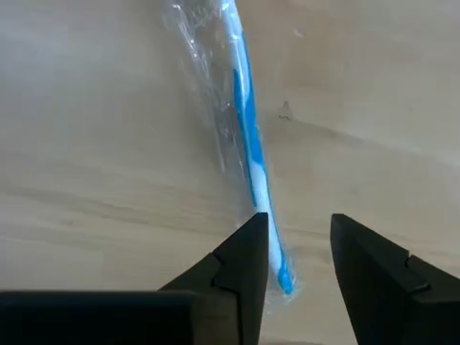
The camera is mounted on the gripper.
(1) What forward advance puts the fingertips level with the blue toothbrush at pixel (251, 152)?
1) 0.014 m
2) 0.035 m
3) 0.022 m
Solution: 2)
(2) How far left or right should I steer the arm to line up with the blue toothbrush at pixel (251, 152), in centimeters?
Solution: left: 1.8 cm
